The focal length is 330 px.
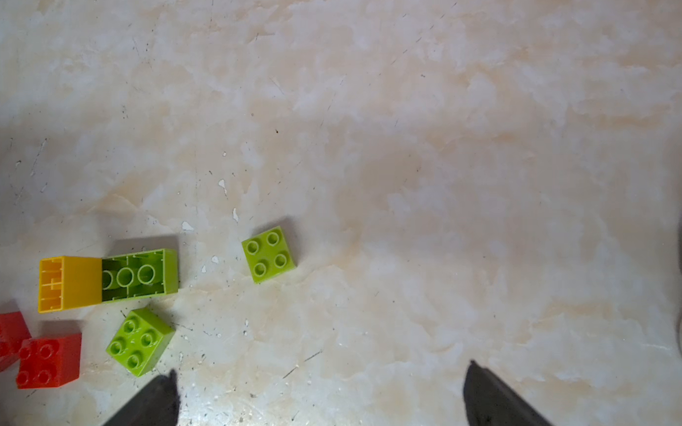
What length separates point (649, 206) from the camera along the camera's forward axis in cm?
27.2

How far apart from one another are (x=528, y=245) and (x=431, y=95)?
137mm

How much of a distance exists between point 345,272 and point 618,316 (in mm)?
202

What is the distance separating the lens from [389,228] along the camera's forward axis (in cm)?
26.8

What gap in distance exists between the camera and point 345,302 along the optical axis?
259 mm

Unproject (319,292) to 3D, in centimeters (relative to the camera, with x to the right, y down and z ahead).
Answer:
(-1.8, 5.7, 26.0)

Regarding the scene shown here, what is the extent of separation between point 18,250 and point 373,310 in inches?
11.74

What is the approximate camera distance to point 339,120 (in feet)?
0.923

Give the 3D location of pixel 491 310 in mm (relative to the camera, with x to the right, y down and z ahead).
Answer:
(113, 68, 259)

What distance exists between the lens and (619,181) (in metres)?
0.275

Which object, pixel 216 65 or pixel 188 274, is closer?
pixel 188 274

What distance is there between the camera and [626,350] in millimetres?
256

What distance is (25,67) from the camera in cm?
28.6

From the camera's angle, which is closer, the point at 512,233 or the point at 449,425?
the point at 449,425

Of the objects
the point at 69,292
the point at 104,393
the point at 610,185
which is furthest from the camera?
the point at 610,185

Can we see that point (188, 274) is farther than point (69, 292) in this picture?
Yes

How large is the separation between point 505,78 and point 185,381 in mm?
346

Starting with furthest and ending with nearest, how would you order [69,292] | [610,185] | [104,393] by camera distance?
[610,185]
[104,393]
[69,292]

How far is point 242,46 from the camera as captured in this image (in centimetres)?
29.1

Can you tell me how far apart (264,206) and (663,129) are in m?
0.328

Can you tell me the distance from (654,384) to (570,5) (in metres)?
0.288

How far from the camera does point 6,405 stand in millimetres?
244

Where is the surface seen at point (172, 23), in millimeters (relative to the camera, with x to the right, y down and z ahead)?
(-158, -165, 294)
